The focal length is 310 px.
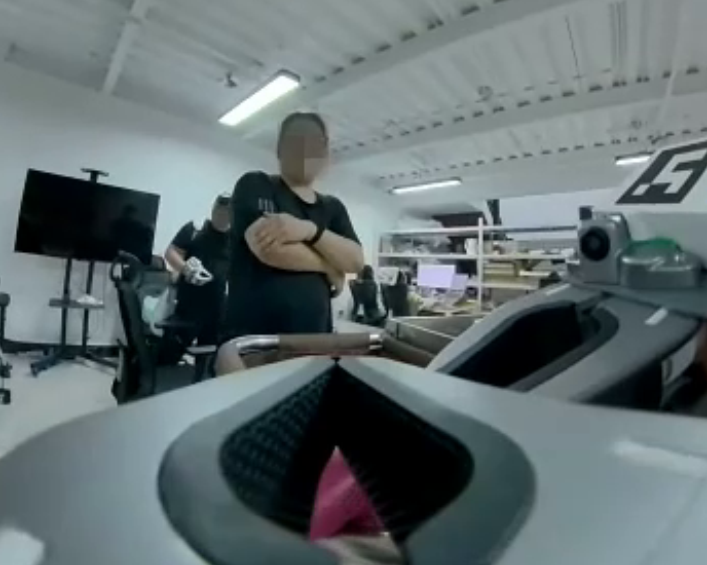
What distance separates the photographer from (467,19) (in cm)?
184.3

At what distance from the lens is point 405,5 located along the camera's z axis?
5.788 ft

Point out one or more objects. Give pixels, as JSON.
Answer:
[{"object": "standing person", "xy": [299, 239]}, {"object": "cloth", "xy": [342, 502]}]

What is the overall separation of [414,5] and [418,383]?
108.16 inches

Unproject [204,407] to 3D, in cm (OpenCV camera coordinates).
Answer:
(-3.6, 3.3, 7.3)

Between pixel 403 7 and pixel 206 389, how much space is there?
2.769 meters

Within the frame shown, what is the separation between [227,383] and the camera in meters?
0.085

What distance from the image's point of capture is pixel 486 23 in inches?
69.64

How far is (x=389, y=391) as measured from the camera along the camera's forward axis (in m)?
0.086

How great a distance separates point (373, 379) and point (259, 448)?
0.037 m

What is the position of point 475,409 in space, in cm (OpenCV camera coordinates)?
(3.0, 3.2, 7.5)

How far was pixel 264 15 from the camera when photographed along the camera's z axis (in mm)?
1854

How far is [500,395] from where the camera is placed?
0.264ft

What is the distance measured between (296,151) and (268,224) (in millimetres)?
341

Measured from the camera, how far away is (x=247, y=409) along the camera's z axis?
74mm
